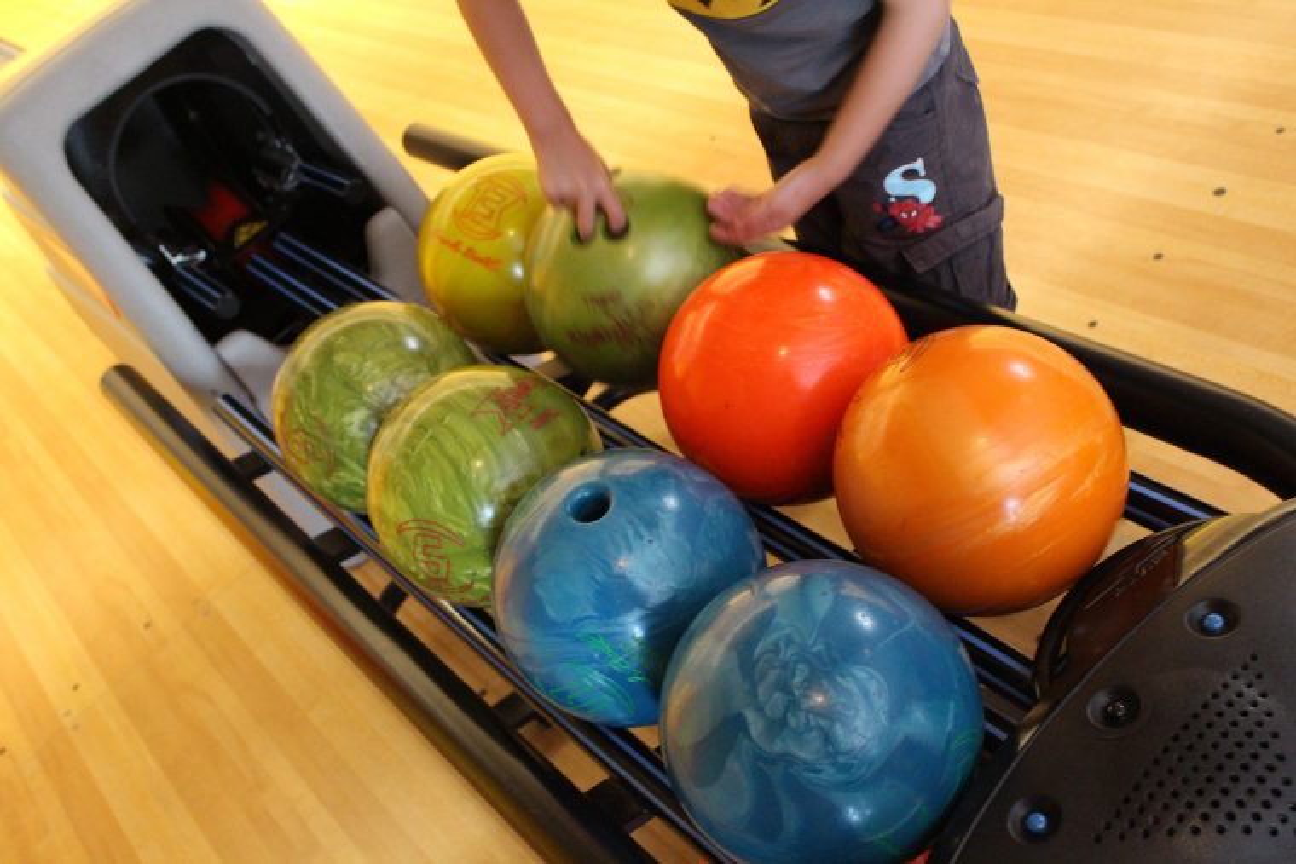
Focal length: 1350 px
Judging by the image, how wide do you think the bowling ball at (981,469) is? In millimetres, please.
~217 millimetres
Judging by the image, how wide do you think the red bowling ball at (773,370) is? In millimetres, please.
~207 millimetres
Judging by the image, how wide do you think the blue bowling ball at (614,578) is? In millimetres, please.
~213 millimetres
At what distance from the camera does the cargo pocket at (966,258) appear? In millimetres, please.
~1452 millimetres
